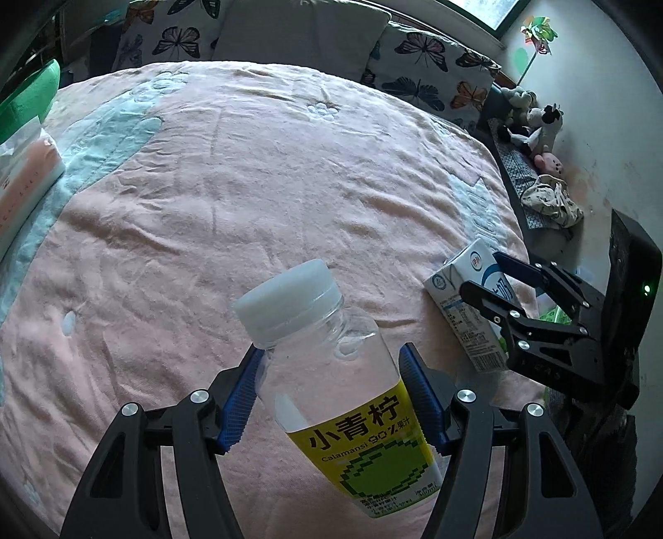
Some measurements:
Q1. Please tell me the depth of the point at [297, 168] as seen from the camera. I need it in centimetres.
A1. 22.5 centimetres.

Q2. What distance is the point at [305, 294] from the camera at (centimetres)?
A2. 8.7 centimetres.

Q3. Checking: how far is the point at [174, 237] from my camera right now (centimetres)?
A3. 16.9 centimetres.

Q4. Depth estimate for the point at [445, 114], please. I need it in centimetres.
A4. 82.1 centimetres.

